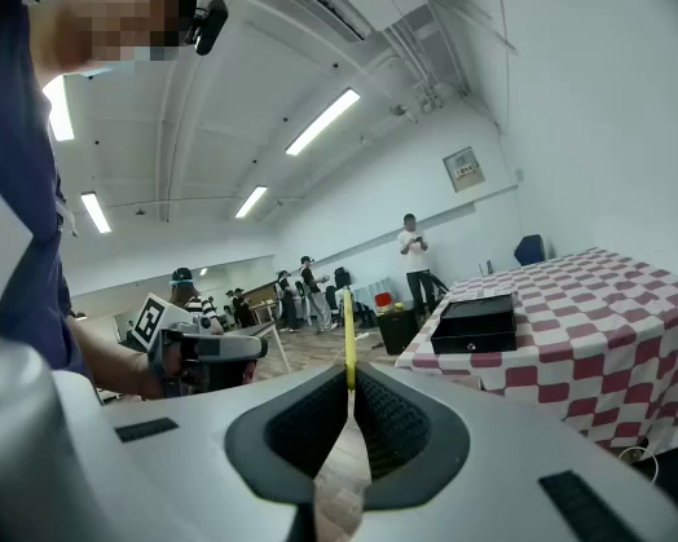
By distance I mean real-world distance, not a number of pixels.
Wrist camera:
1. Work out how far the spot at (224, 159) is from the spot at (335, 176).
6.8 ft or so.
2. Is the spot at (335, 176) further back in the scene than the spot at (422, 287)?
yes
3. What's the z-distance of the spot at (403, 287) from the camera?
That's 11.3 ft.
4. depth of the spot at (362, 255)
Maybe 12.6 ft.
